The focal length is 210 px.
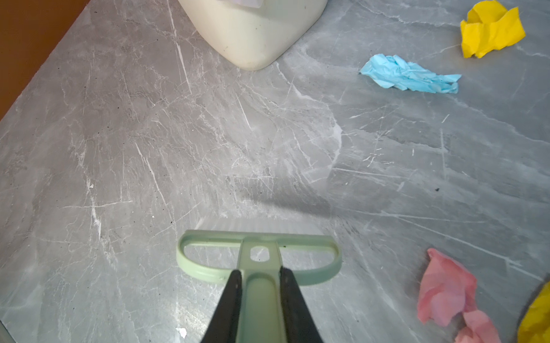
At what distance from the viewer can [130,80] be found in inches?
14.56

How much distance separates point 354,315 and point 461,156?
0.171m

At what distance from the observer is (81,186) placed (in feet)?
1.037

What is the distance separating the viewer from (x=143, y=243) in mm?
261

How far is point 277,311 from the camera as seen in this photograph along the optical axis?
2.83 inches

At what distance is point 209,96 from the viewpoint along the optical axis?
1.020ft

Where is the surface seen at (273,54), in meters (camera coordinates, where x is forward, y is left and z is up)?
(0.286, 0.003, 0.154)

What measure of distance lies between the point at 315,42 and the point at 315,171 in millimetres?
184

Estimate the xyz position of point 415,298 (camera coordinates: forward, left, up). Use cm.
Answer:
(19.0, -11.6, -9.8)

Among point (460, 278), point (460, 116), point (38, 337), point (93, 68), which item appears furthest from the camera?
point (93, 68)

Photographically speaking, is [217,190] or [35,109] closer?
[217,190]

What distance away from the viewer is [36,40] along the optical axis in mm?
483

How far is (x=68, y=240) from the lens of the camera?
11.38 inches

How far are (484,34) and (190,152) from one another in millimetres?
356

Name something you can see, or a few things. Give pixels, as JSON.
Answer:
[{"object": "brush", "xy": [261, 238]}]

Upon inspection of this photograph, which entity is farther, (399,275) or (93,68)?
(93,68)

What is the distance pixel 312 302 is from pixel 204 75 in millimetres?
325

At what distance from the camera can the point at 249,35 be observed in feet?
0.798
